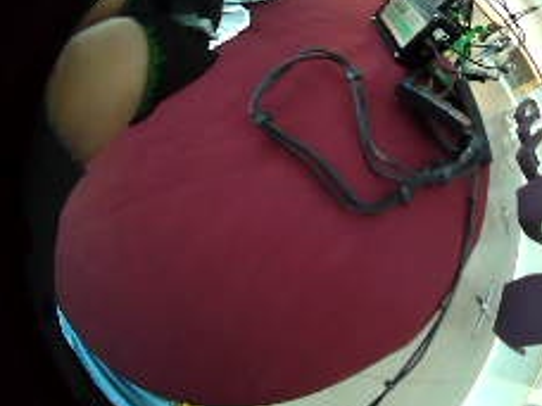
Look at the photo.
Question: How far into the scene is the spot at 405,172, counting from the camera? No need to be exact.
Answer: 15cm

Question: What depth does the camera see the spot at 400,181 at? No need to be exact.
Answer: 14cm

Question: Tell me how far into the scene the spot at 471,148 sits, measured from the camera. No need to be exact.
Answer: 11cm

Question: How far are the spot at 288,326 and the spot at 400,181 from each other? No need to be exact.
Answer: 15cm

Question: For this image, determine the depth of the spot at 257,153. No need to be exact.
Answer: 14cm

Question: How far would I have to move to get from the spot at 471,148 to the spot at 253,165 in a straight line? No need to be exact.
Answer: 20cm

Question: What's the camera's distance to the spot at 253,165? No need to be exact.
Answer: 14cm

